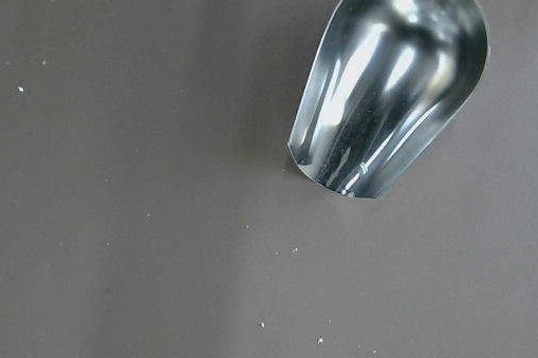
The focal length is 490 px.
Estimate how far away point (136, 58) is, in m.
0.324
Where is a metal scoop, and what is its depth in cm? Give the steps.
Position in the image: (391, 79)
Edges: (331, 16), (480, 75)
Size in pixels = √((480 - 331)² + (75 - 16)²) = 160 px
Physical size ≈ 9.7 cm
Distance = focal length · physical size / size in pixels = 490 · 9.7 / 160 = 29.7 cm
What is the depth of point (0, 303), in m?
0.323
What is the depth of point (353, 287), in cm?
32.6
